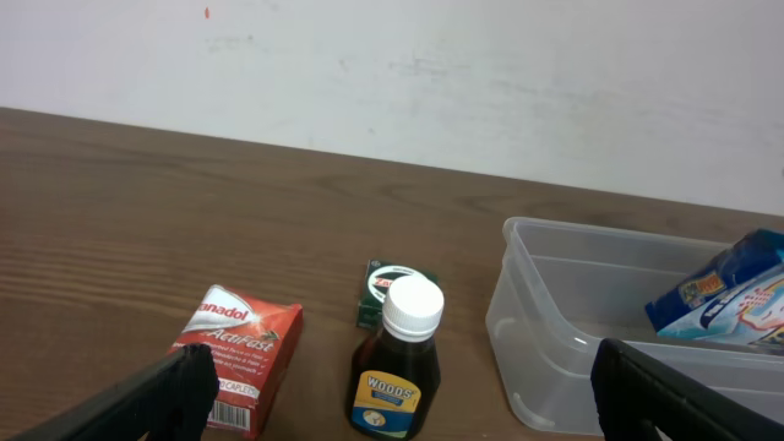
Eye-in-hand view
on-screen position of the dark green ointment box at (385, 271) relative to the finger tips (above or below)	above
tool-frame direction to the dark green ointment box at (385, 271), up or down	down
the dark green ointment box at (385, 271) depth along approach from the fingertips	219 mm
